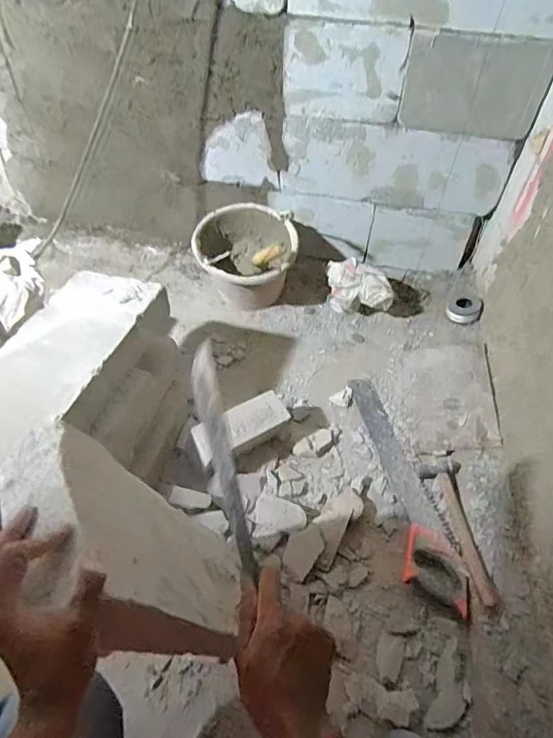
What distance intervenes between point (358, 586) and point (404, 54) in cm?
111.1

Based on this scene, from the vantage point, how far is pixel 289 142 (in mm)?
1221

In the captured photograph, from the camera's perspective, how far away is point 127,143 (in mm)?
1277

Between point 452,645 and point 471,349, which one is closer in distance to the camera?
point 452,645

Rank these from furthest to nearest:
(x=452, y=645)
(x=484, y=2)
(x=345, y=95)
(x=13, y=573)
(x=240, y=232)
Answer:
(x=240, y=232) → (x=345, y=95) → (x=484, y=2) → (x=452, y=645) → (x=13, y=573)

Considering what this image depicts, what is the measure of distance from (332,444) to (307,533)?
0.763ft

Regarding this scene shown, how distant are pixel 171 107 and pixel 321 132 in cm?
39.0

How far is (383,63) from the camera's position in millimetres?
1052

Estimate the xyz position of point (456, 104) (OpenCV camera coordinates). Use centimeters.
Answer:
(42.3, -61.9, 109.7)

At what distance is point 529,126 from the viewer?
3.584 feet

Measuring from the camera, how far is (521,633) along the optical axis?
752mm

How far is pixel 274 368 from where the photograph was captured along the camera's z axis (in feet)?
3.931

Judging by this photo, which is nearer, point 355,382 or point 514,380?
point 514,380

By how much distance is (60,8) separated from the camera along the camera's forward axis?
108.9cm

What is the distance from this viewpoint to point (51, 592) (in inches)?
14.53

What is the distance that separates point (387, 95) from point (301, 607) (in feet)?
3.643

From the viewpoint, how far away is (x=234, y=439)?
0.915 meters

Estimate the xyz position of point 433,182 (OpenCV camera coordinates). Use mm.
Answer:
(419, -495, 1243)

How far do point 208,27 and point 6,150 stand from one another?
0.731m

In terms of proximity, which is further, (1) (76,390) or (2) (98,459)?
(1) (76,390)

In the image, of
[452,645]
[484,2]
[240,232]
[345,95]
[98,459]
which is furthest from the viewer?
[240,232]

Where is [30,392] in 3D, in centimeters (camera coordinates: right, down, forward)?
(-39.0, 3.8, 74.0)

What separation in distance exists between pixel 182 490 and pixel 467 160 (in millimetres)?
1048
